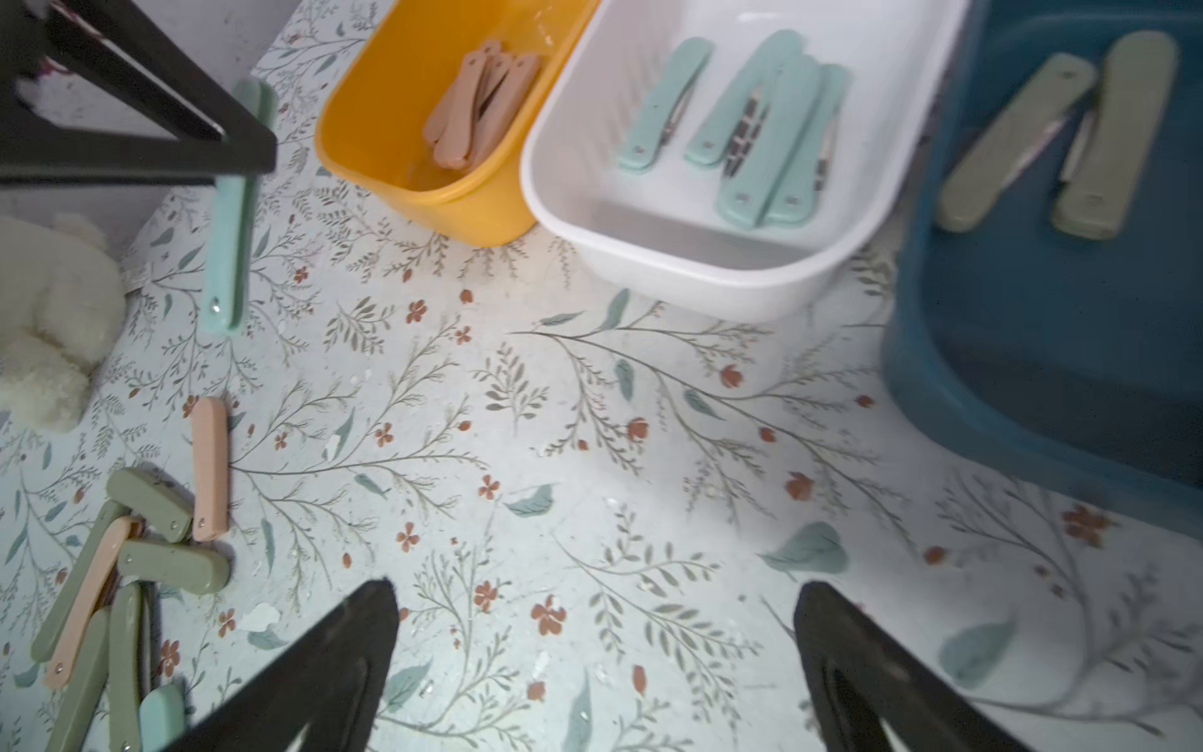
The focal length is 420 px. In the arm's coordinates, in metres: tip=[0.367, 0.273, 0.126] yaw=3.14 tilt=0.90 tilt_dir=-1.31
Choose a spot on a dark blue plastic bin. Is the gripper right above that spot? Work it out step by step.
Dark blue plastic bin: at (1042, 348)
Where the gripper would land: (673, 582)
Gap right in the picture ≈ 0.161 m
Gap up in the picture ≈ 0.086 m
Picture right, in the arm's axes = (cos(yaw), sin(yaw)) = (cos(3.14), sin(3.14)) = (-1.000, 0.002)
Picture up, in the arm's axes = (-sin(yaw), cos(yaw)) = (-0.002, -1.000)
Move = gap right × picture right + gap up × picture up = 0.161 × (-1.000, 0.002) + 0.086 × (-0.002, -1.000) = (-0.161, -0.086) m
Goal = tip + move = (0.367, 0.273) + (-0.161, -0.086) = (0.206, 0.187) m
Length of the move = √((-0.161)² + (-0.086)²) = 0.183 m
Lined up (within 0.02 m)? 0.183 ≥ 0.02, so no
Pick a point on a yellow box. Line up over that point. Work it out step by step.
Yellow box: at (373, 150)
Where the gripper would land: (673, 582)
Gap right in the picture ≈ -0.197 m
Gap up in the picture ≈ 0.269 m
Picture right, in the arm's axes = (cos(yaw), sin(yaw)) = (cos(3.14), sin(3.14)) = (-1.000, 0.002)
Picture up, in the arm's axes = (-sin(yaw), cos(yaw)) = (-0.002, -1.000)
Move = gap right × picture right + gap up × picture up = -0.197 × (-1.000, 0.002) + 0.269 × (-0.002, -1.000) = (0.196, -0.269) m
Goal = tip + move = (0.367, 0.273) + (0.196, -0.269) = (0.563, 0.004) m
Length of the move = √(0.196² + (-0.269)²) = 0.333 m
Already lined up (within 0.02 m)? 0.333 ≥ 0.02, so no
